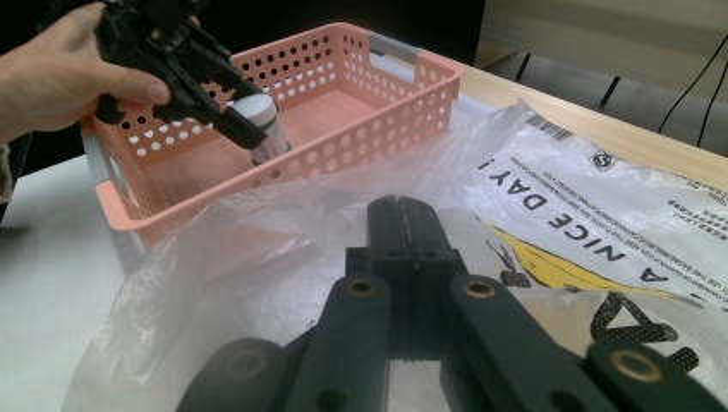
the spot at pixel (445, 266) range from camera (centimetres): 7.8
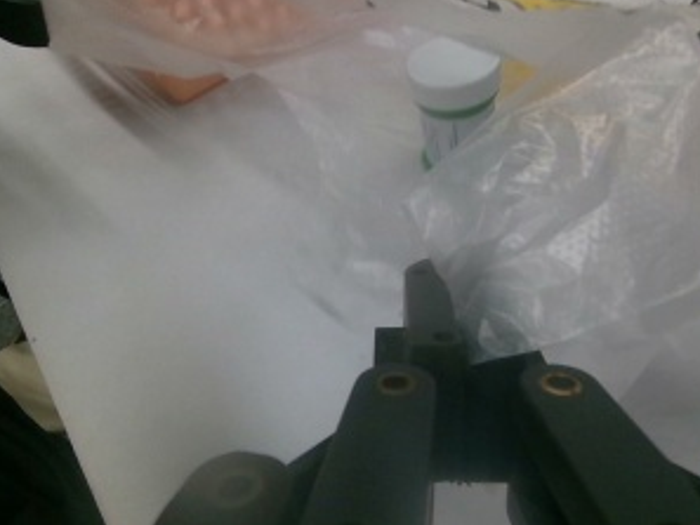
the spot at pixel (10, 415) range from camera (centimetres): 32.9
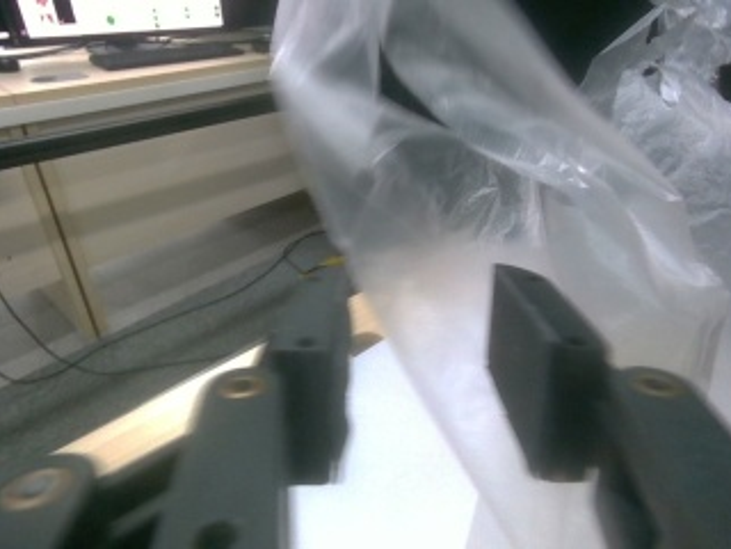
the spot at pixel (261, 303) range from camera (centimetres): 172.6
